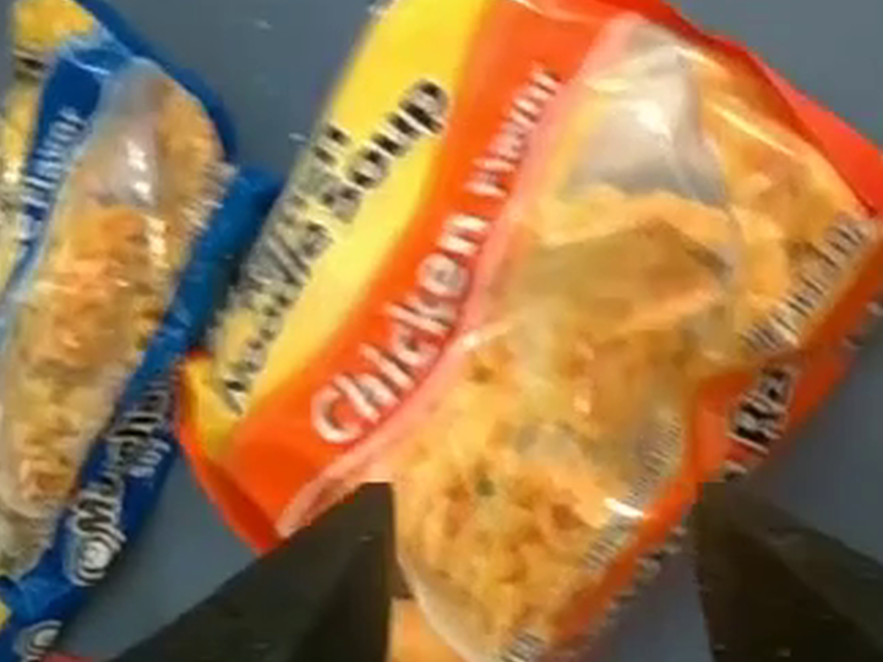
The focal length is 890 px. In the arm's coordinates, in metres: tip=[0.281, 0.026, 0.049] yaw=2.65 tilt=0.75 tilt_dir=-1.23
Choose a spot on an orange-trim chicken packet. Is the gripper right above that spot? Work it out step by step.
Orange-trim chicken packet: at (565, 360)
Where the gripper would land: (662, 520)
Error right in the image ≈ -0.012 m
Error up in the image ≈ 0.024 m
Image right, in the arm's axes = (cos(yaw), sin(yaw)) = (cos(2.65), sin(2.65)) = (-0.882, 0.472)
Image up, in the arm's axes = (-sin(yaw), cos(yaw)) = (-0.472, -0.882)
Move = error right × image right + error up × image up = -0.012 × (-0.882, 0.472) + 0.024 × (-0.472, -0.882) = (-0.001, -0.027) m
New position = tip + move = (0.281, 0.026) + (-0.001, -0.027) = (0.280, -0.001) m
Distance to move = √((-0.001)² + (-0.027)²) = 0.027 m
Lined up (within 0.02 m)? 0.027 ≥ 0.02, so no
